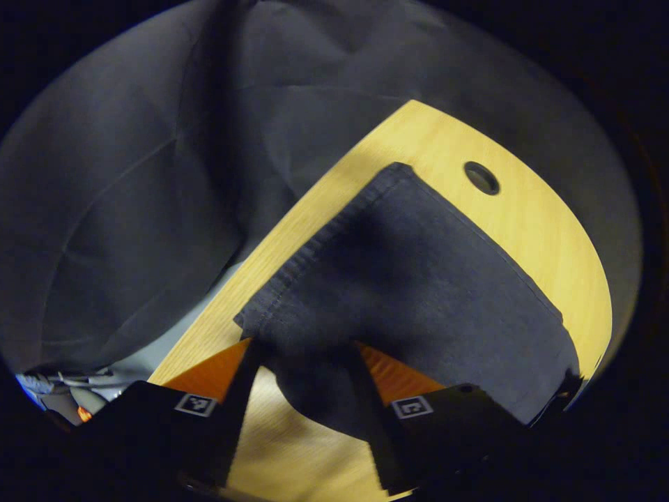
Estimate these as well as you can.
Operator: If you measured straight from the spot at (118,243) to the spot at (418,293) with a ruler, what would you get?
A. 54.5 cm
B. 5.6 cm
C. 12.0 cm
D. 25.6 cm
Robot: A.
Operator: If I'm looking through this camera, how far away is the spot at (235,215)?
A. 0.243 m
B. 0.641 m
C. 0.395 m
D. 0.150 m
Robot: B.
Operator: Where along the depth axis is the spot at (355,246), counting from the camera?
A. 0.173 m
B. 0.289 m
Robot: A.
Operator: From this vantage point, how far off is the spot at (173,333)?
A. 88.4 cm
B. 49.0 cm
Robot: A.
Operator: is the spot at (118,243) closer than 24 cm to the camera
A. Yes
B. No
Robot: B.
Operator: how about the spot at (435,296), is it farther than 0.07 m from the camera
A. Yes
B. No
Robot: A.
